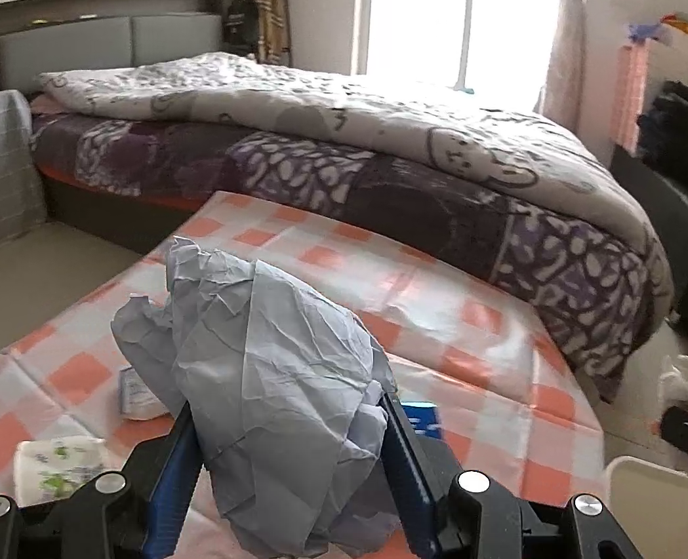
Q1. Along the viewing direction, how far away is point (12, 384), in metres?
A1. 0.309 m from the camera.

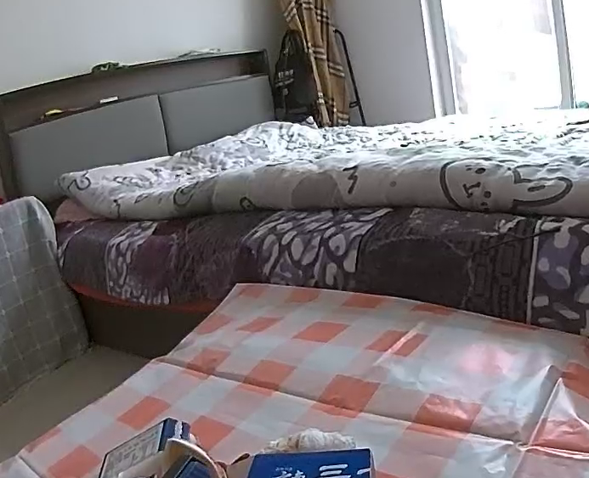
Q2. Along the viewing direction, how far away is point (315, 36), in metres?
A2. 2.834 m from the camera.

